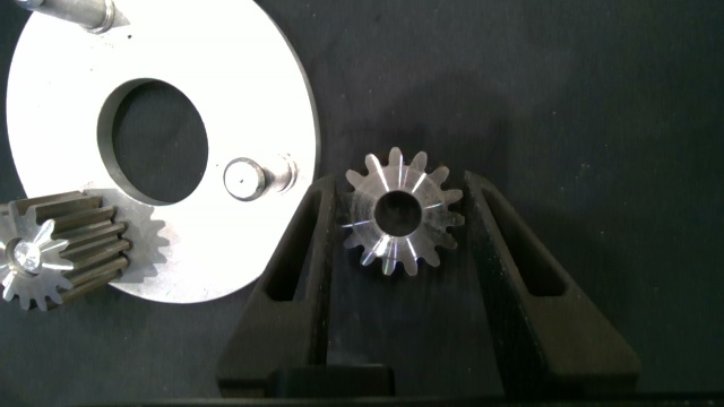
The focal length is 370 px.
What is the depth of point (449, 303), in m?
0.14
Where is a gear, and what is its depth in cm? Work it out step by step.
Position in the image: (401, 197)
Opposite edges: (349, 209), (458, 214)
Span in pixels = sqrt((458 - 349)**2 + (214 - 209)**2) = 109 px
Physical span ~ 3.5 cm
Distance from the camera = focal length * physical span / span in pixels = 370 * 3.5 / 109 = 11.9 cm
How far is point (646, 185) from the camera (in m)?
0.12
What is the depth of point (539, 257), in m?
0.09
